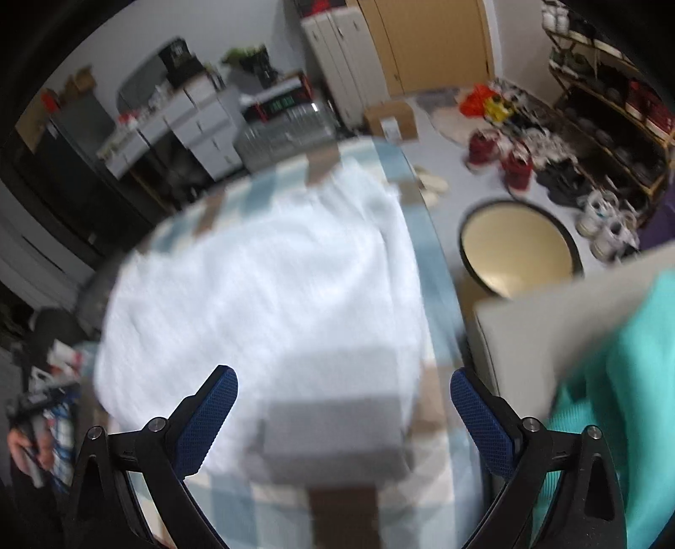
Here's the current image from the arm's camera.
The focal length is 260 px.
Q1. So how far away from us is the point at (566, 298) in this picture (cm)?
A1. 13.3cm

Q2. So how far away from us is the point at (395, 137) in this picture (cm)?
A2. 100.3cm

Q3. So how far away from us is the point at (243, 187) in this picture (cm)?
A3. 44.3cm

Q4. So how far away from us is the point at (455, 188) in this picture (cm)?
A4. 81.0cm

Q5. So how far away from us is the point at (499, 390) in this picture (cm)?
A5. 12.6cm

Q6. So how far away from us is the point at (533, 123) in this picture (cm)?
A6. 74.8cm

